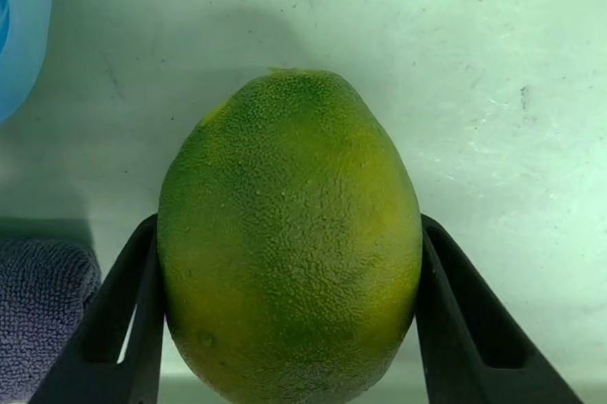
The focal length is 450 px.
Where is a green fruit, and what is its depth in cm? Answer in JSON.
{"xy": [289, 233], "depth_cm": 8.5}
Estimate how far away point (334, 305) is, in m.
0.087
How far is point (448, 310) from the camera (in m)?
0.089
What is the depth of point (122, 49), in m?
0.121
